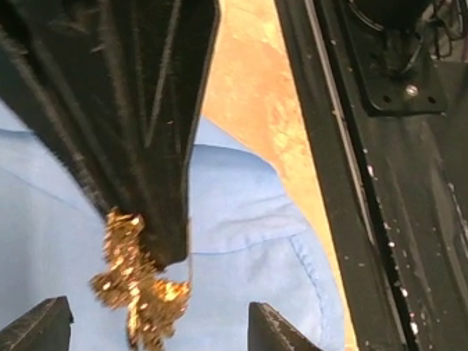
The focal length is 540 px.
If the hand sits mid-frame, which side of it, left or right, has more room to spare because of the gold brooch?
Right

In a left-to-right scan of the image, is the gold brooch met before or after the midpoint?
Before

